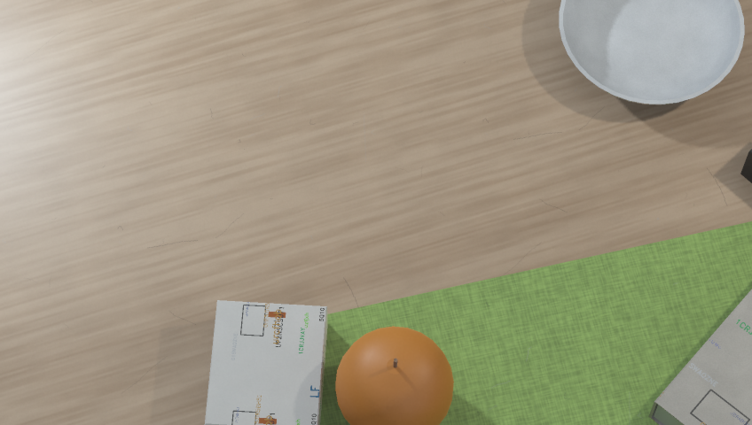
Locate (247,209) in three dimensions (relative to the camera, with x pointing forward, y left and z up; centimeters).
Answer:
(137.6, 8.8, 0.2)

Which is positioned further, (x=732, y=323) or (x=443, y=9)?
(x=443, y=9)

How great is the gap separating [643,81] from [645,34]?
38mm

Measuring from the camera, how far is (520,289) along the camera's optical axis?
4.425ft

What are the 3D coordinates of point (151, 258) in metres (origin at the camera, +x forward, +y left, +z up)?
(1.359, 0.152, -0.031)

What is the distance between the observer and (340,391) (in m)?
1.265

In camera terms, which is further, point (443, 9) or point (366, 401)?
point (443, 9)

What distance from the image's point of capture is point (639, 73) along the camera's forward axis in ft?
4.655

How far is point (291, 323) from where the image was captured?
4.284ft

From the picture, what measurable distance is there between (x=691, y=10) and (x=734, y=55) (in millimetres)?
60

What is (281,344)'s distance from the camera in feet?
4.263

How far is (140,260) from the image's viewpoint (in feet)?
4.458

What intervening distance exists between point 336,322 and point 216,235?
10.5 centimetres

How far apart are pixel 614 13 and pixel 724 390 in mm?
303

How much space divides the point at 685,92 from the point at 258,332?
34.7cm

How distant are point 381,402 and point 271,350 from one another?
9.2cm

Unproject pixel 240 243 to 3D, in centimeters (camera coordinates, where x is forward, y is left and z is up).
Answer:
(136.5, 9.2, -2.1)

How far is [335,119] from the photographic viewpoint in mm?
1406

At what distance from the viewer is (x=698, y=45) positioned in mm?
1428

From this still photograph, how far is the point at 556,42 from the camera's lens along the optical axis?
1434mm
